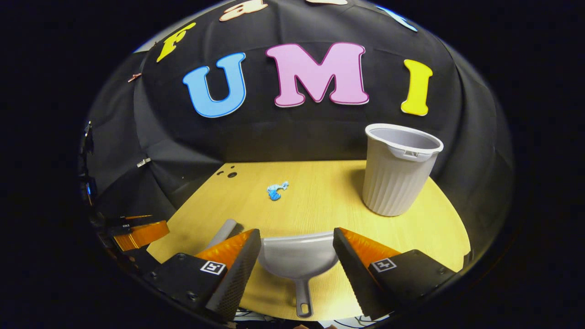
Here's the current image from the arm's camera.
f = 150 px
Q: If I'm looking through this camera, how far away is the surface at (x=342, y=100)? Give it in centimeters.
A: 49.4
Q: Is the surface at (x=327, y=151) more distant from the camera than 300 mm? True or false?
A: True.
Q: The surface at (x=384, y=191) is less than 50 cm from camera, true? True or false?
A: True.
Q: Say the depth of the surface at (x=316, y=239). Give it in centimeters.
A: 31.2
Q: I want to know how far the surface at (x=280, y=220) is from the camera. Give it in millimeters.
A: 399
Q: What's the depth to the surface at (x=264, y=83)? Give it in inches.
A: 18.6
